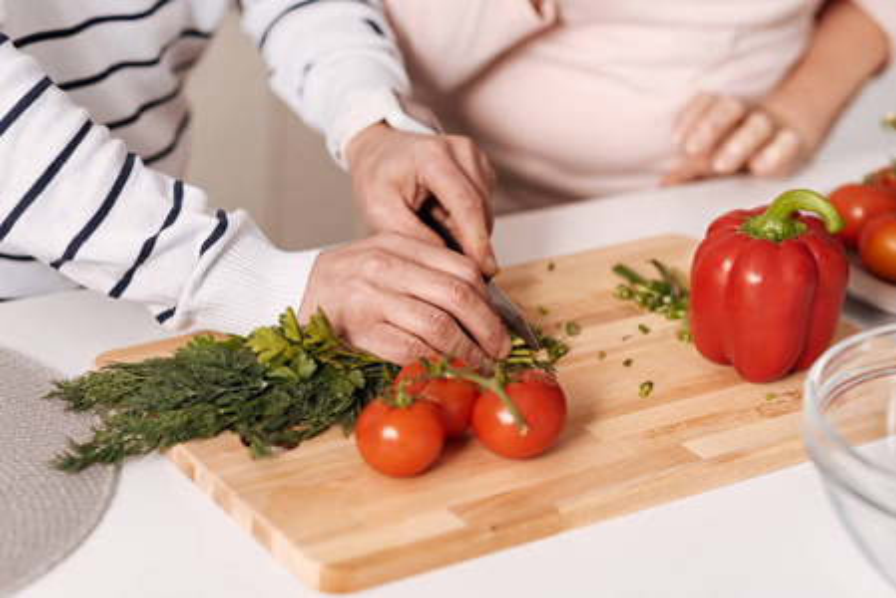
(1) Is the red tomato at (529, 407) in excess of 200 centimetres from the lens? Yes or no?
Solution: no
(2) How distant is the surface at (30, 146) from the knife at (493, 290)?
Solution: 28.5 centimetres
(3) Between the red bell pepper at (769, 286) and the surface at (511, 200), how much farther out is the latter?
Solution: 55.2 centimetres
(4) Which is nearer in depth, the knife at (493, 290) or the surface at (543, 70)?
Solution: the knife at (493, 290)
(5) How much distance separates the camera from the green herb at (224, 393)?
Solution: 95.2 centimetres
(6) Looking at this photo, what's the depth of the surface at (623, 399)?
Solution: 99.1 centimetres
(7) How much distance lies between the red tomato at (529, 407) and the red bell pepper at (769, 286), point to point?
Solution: 18.0 centimetres
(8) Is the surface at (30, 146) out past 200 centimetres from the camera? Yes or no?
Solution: no
